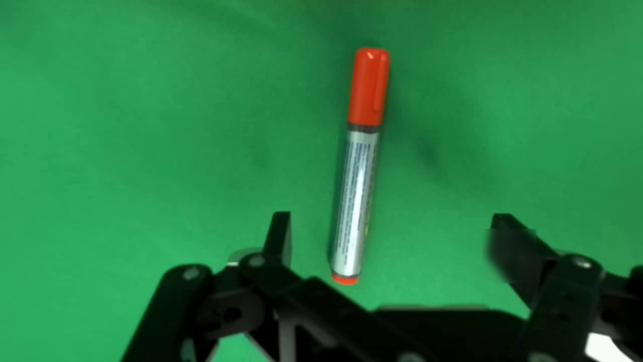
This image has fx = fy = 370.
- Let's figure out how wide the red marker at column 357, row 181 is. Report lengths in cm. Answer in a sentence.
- A grasp on the red marker at column 357, row 181 requires a jaw opening of about 1.7 centimeters.
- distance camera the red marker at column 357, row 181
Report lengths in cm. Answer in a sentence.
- The red marker at column 357, row 181 appears at a camera distance of 19.6 centimeters.
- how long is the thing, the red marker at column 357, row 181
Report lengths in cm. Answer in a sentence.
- The true length of the red marker at column 357, row 181, not its pixel size, is 13.1 centimeters.
